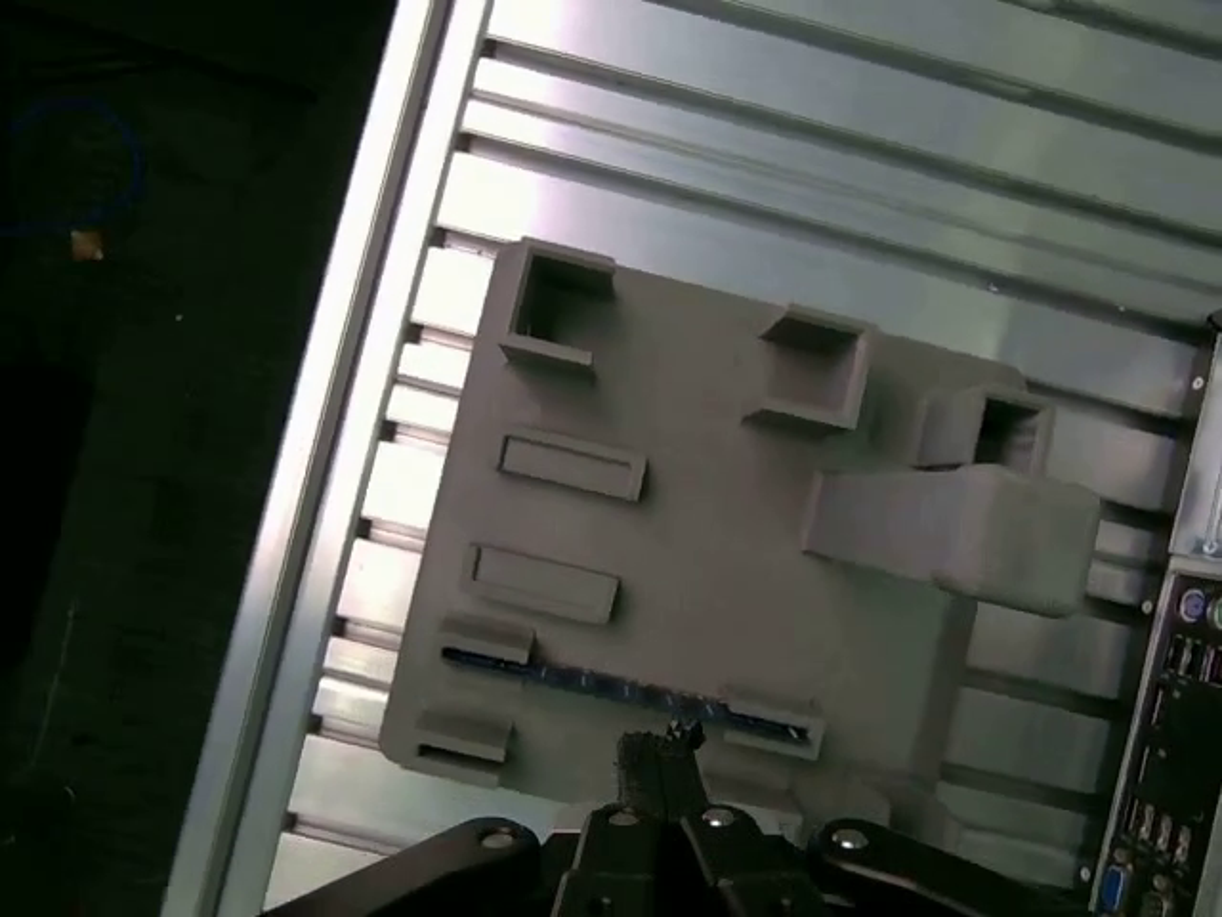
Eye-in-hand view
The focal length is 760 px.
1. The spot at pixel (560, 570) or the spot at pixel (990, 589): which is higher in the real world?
the spot at pixel (990, 589)
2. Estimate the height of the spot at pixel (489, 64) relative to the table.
0.0 inches
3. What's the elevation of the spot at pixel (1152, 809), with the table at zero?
1.2 inches
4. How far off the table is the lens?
11.8 inches
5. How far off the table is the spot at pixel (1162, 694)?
0.8 inches
